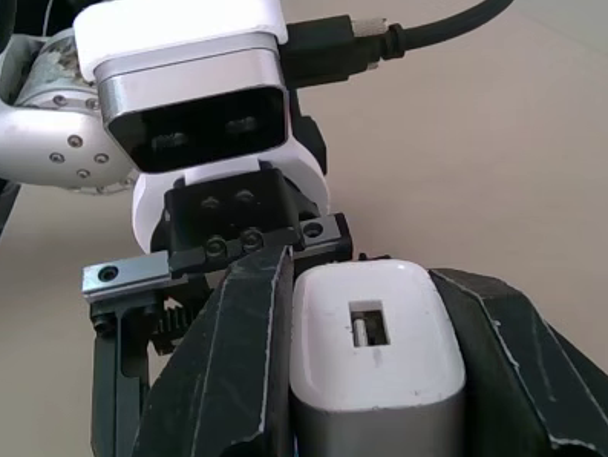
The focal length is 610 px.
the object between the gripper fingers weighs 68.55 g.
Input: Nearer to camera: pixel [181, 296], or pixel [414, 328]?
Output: pixel [414, 328]
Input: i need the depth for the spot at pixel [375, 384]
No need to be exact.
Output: 3in
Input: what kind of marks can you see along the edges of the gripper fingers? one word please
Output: scuffs
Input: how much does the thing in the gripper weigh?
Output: it weighs 68.55 g.
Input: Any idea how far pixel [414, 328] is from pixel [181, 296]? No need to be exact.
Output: 4in
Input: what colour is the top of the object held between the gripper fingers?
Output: the top of the held object is white.
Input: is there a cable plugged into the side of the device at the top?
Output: yes, there is
